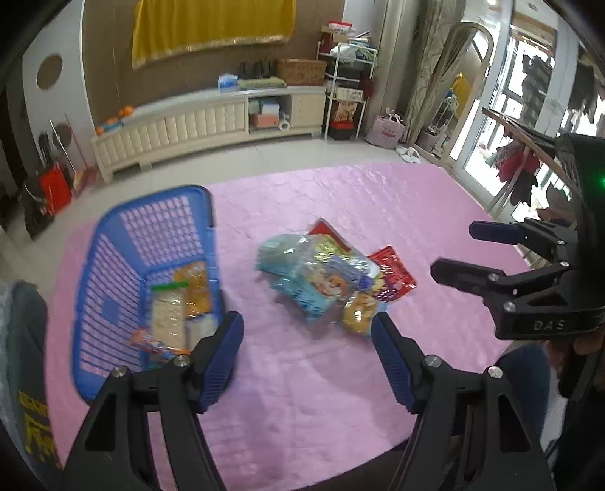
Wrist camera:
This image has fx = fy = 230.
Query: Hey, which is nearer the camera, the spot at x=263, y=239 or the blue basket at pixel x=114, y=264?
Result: The blue basket at pixel x=114, y=264
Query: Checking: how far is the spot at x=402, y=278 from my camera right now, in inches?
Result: 14.0 in
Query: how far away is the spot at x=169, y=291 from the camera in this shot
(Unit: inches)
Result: 11.8 in
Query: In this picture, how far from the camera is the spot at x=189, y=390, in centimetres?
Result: 6.2 cm
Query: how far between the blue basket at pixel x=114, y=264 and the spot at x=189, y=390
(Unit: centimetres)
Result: 29.2 cm
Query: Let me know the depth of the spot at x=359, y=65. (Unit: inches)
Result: 49.2 in
